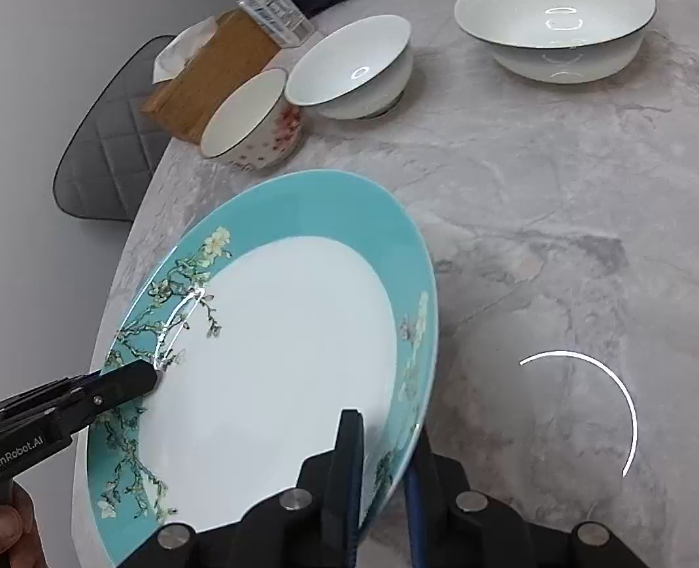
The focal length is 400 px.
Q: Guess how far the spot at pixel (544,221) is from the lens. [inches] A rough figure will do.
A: About 8 inches.
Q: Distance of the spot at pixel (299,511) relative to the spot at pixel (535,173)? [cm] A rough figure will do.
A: About 23 centimetres.
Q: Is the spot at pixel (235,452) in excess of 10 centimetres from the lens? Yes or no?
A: Yes.
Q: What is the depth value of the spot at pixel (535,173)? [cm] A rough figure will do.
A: About 23 centimetres.
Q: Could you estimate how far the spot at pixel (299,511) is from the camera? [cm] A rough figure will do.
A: About 7 centimetres.
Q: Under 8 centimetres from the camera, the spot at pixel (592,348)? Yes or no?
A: No.
